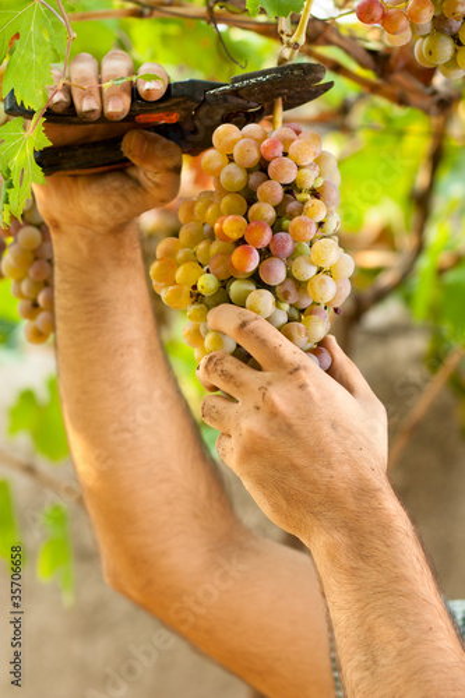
Query: open gripper how much for the grape bunch located at [259, 239]?
Result: 12.0 cm
Query: depth from camera for the grape bunch located at [259, 239]
Result: 72.1 cm
